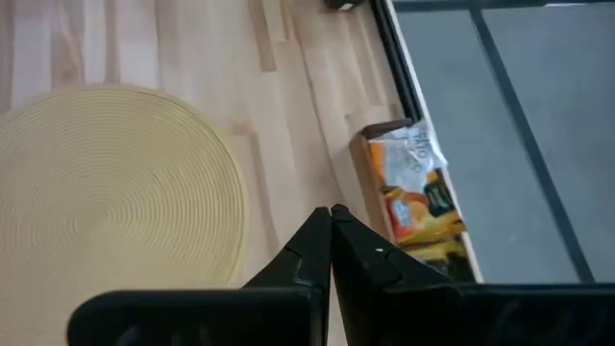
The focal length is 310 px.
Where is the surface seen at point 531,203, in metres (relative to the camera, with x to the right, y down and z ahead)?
(1.038, 0.151, 1.424)

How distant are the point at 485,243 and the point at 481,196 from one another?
0.207 metres

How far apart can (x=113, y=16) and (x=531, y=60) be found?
1984mm

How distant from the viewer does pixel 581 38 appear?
178.1cm

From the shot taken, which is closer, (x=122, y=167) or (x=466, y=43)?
(x=122, y=167)

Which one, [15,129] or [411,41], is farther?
[411,41]

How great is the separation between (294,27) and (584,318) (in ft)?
1.739

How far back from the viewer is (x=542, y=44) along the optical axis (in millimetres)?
1727

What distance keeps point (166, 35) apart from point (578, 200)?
6.029 ft

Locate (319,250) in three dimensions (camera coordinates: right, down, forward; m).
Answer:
(0.003, 0.019, 0.073)

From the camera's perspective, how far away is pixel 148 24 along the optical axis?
0.463m

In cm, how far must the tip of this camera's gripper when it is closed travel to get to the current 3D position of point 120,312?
8.1

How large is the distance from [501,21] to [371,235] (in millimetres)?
2146

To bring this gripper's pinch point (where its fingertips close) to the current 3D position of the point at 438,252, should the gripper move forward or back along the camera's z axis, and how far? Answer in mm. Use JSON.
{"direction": "forward", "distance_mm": 234}

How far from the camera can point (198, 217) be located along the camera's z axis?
15.46 inches

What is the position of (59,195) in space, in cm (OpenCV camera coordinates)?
(-29.9, 3.0, 37.5)

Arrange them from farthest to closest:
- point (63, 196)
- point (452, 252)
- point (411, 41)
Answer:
1. point (411, 41)
2. point (63, 196)
3. point (452, 252)

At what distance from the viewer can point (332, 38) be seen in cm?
50.5

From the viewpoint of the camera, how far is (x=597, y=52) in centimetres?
176.8

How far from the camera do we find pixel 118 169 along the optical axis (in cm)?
39.5

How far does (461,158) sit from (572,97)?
0.806m

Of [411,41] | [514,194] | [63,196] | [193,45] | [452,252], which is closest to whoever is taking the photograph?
[452,252]

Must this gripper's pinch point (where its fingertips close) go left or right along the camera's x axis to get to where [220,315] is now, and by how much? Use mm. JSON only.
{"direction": "left", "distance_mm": 20}

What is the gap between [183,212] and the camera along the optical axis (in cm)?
39.1

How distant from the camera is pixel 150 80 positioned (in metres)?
0.438

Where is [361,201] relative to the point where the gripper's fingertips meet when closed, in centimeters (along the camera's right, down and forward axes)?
(6.7, 2.4, 32.6)

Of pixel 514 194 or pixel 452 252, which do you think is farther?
pixel 514 194
